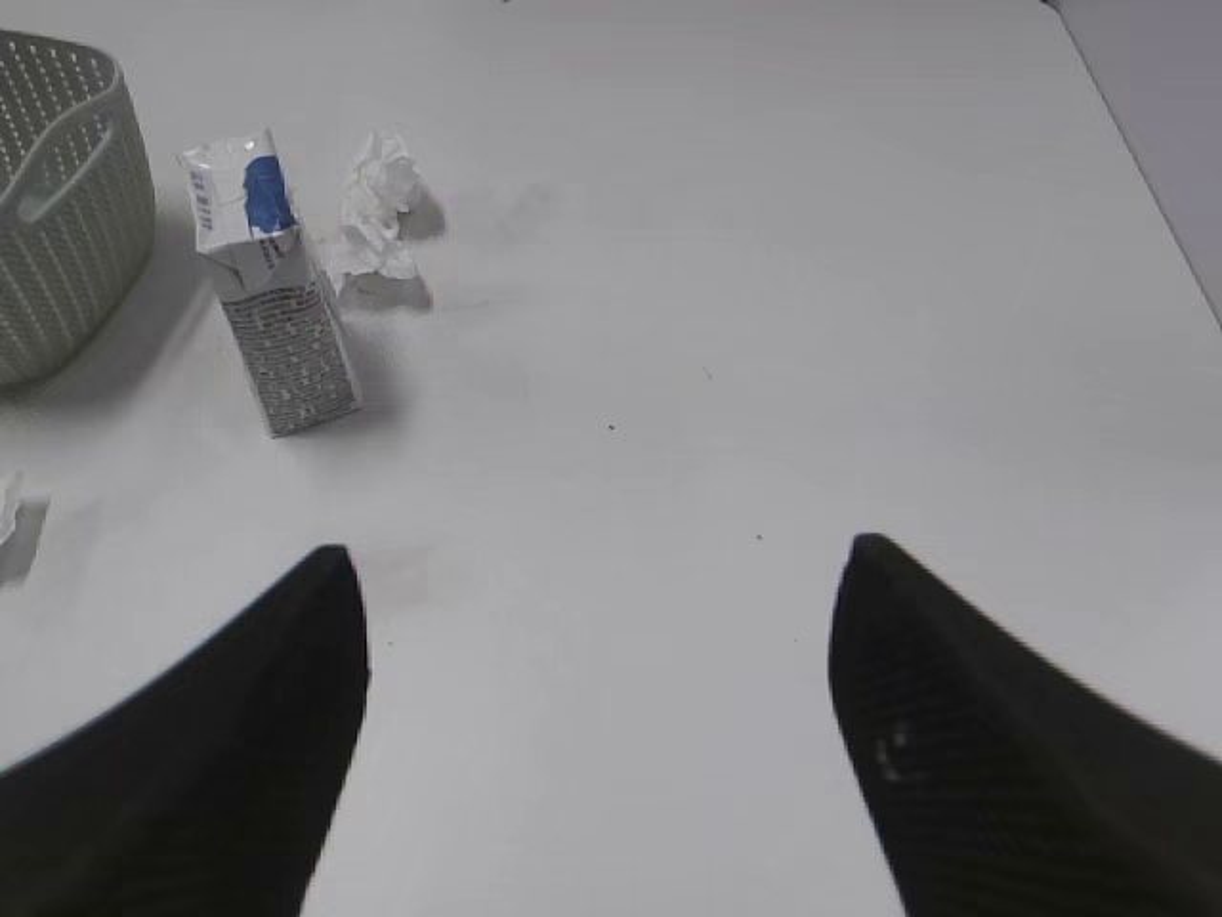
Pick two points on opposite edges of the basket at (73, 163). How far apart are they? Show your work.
Physical size ≈ 13.5 cm
Edges: (77, 44), (77, 348)
Apparent size = 348 - 44 = 304 px
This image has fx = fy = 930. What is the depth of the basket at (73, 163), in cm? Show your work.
Depth = focal length · physical size / apparent size = 930 · 13.5 / 304 = 41.3 cm
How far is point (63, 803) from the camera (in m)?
0.068
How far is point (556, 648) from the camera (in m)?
0.333
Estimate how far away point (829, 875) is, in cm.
28.7
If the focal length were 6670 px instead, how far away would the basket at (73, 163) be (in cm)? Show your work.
Depth = focal length · physical size / apparent size = 6670 · 13.5 / 304 = 296.2 cm
